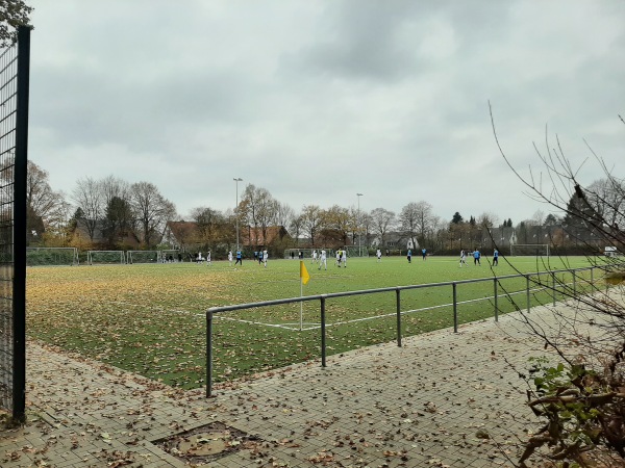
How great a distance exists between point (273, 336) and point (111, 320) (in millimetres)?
5171

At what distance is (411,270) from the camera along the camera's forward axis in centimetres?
3634

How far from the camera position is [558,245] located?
9.60 feet

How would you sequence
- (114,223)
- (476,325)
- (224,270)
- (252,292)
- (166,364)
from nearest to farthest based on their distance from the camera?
(166,364)
(476,325)
(252,292)
(224,270)
(114,223)

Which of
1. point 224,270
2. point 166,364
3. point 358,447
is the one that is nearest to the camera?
point 358,447

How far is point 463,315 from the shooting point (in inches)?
453

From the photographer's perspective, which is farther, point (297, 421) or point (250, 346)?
point (250, 346)

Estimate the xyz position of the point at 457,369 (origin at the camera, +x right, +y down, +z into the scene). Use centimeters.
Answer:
(207, 194, 688)

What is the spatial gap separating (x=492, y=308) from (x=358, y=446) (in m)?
8.91

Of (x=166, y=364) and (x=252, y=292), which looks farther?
(x=252, y=292)

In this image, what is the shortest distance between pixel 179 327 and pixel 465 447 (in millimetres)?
8585

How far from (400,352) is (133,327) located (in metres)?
6.71

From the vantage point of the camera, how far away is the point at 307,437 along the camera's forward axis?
175 inches

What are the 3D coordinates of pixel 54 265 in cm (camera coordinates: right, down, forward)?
(-2696, 332, 5050)

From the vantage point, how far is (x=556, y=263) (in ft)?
11.4

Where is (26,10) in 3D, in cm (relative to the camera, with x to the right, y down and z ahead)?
(-321, -251, 542)

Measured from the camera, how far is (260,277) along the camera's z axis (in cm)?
3102

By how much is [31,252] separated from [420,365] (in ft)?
164

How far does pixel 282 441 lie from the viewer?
4371 millimetres

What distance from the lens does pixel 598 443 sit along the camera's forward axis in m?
2.01

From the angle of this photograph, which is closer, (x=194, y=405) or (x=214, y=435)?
(x=214, y=435)

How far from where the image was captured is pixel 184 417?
5062 millimetres

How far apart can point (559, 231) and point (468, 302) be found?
859 cm
